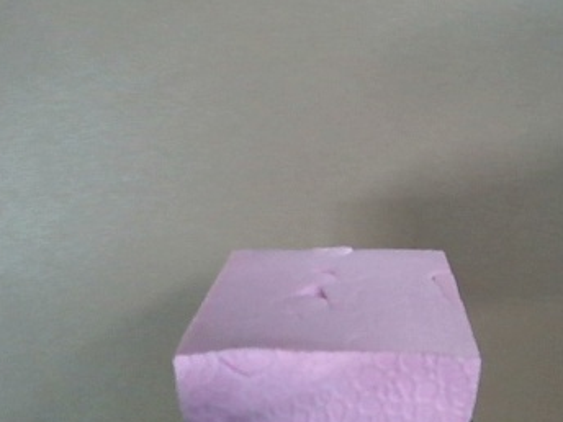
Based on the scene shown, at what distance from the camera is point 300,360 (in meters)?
0.12

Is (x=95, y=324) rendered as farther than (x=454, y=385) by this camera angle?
Yes

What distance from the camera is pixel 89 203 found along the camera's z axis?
0.27 metres

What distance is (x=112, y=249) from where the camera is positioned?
272mm

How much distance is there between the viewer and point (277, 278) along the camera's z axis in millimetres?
156

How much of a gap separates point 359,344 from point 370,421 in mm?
16

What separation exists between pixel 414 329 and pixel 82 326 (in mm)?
187

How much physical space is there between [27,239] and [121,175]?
0.05 meters

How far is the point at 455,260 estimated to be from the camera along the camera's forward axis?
10.33 inches

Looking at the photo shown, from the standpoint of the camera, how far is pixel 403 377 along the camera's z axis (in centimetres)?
12.1

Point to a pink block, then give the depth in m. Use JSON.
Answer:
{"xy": [326, 414], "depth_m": 0.125}

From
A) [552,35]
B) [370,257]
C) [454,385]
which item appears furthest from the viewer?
[552,35]

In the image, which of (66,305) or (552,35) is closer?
(552,35)

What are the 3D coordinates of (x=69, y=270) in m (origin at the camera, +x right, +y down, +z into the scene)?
(-0.086, 0.025, 0.275)

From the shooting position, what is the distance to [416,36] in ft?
0.81

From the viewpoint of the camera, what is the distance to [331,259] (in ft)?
0.55

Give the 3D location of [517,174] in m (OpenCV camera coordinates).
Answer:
(0.098, -0.015, 0.254)

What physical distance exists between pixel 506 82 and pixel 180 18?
13.1 cm
